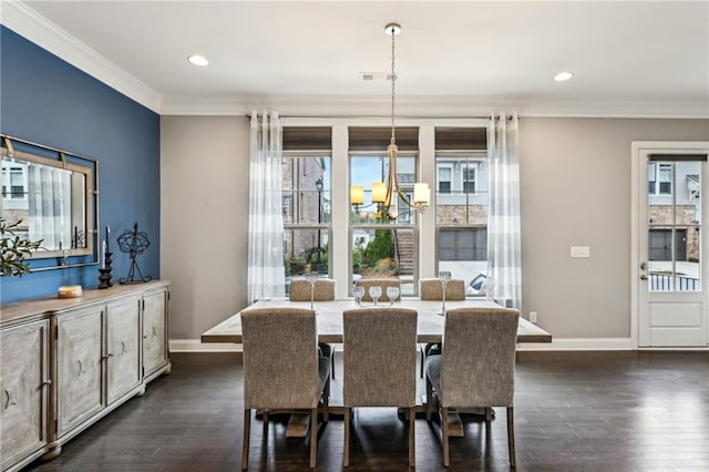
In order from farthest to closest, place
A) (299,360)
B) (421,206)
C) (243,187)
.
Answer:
(243,187), (421,206), (299,360)

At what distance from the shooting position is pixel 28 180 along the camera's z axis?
2.54 m

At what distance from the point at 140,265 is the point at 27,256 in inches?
53.3

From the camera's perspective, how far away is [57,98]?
2.83 m

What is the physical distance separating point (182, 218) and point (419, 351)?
10.00 ft

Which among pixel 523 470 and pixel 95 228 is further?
pixel 95 228

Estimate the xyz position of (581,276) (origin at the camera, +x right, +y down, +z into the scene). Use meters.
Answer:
(2.56, 0.46, 4.29)

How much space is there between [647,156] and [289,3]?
4.20 m

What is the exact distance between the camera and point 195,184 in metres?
4.24

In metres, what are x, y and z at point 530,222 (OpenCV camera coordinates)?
(1.98, -0.16, 4.29)

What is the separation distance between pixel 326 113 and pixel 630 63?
2.90 metres

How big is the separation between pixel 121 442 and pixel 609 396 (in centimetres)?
364

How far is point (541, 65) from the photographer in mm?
3395

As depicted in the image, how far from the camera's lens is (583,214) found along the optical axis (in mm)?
4293

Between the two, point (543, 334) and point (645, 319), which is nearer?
point (543, 334)

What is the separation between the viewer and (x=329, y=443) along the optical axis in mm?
2418

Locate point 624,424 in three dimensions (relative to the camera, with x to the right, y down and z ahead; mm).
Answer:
(1869, 1309, 2637)

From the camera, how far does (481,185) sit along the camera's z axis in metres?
4.38

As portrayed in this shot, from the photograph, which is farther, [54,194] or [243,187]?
[243,187]

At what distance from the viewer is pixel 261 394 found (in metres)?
2.12

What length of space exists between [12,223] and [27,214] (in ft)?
0.41

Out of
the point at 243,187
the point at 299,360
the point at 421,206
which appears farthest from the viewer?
the point at 243,187

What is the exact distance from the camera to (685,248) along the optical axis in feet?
14.2
